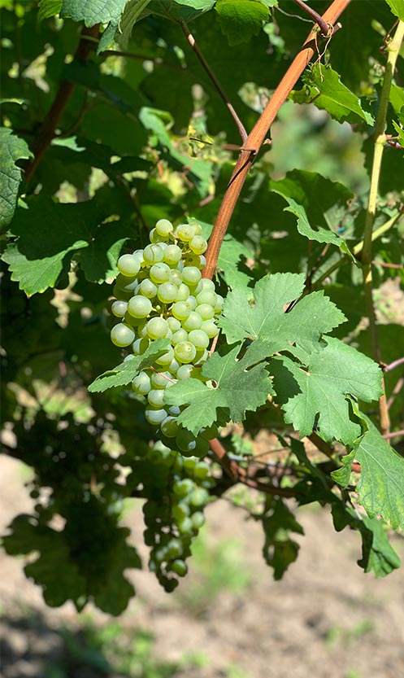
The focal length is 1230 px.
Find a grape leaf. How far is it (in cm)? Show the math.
Position in the image: (275, 316)
Opposite edges: (218, 321), (340, 311)
Size in the image = sqrt((340 - 218)^2 + (321 - 311)^2) = 122 px
Physical size: about 7.7 cm
Depth = focal length * physical size / size in the image = 1230 * 7.7 / 122 = 77.6 cm
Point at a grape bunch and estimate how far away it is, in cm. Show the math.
Position in the image: (167, 315)
Opposite edges: (162, 219), (185, 455)
Size in the image = sqrt((185 - 162)^2 + (455 - 219)^2) = 237 px
Physical size: about 15.1 cm
Depth = focal length * physical size / size in the image = 1230 * 15.1 / 237 = 78.4 cm
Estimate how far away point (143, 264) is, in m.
0.794
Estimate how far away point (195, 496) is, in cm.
107.5
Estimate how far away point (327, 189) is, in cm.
99.0
